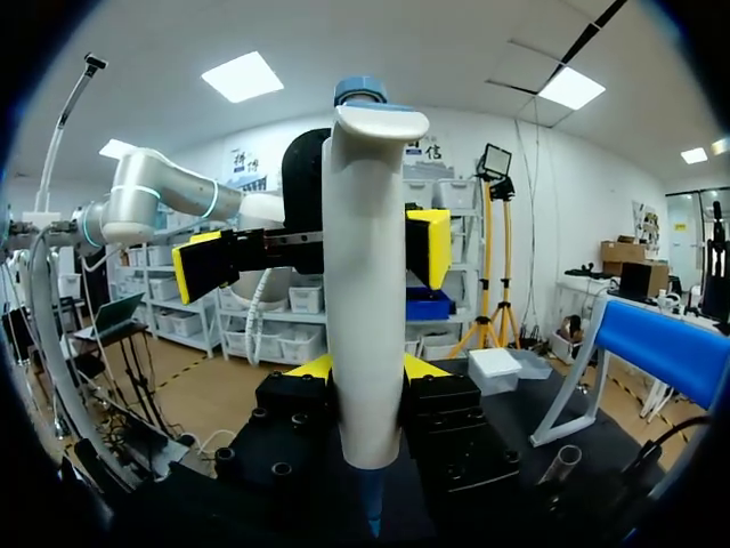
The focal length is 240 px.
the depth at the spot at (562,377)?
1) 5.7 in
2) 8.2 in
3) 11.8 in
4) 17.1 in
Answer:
4
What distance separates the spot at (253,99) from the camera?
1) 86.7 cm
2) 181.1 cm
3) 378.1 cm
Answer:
2
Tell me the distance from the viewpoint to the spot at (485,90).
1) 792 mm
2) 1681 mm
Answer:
2
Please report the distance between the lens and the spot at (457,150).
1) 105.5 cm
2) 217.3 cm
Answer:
2
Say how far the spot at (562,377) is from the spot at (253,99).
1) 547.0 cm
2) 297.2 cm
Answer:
2
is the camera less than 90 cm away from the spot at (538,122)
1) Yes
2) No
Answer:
2
